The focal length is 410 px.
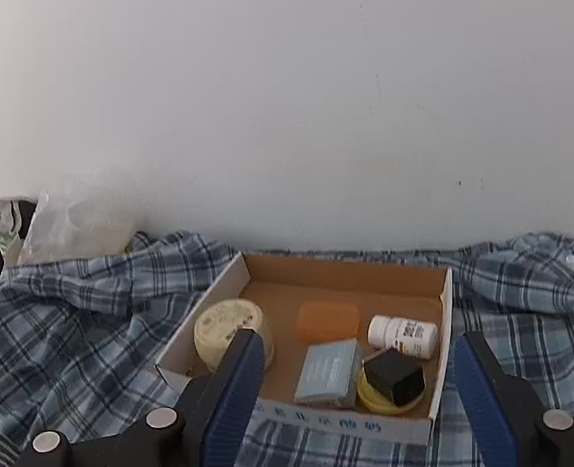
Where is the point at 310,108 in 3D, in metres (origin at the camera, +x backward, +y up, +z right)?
(-0.449, 0.139, 0.024)

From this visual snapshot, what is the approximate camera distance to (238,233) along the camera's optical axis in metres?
0.569

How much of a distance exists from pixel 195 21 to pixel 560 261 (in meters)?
0.487

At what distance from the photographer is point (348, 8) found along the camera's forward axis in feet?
1.243

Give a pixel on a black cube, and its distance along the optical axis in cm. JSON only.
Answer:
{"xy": [394, 378], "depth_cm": 28.7}

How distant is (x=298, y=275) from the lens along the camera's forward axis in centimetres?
46.4

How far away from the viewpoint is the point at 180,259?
1.679 ft

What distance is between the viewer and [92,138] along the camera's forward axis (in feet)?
1.853

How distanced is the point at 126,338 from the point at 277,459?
216mm

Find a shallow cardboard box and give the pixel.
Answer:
[441, 321]

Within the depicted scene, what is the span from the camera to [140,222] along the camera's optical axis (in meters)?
0.610

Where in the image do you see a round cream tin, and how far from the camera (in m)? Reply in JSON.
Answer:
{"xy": [222, 324], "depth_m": 0.366}

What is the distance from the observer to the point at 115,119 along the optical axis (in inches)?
21.06

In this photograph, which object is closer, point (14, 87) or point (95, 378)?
point (95, 378)

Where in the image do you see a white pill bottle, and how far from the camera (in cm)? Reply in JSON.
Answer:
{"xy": [402, 336], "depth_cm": 33.9}

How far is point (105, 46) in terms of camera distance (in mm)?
481

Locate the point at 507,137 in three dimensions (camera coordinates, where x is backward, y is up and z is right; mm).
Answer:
(-395, 106, 236)

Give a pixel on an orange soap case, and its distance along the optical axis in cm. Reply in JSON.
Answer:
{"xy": [328, 319], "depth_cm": 39.3}

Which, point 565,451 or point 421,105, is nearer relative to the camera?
point 565,451

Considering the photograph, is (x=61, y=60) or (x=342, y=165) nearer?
(x=342, y=165)

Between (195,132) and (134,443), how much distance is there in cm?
47.8

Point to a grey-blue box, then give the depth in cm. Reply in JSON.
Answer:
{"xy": [328, 373], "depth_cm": 32.3}

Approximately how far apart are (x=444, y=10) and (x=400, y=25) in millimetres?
49
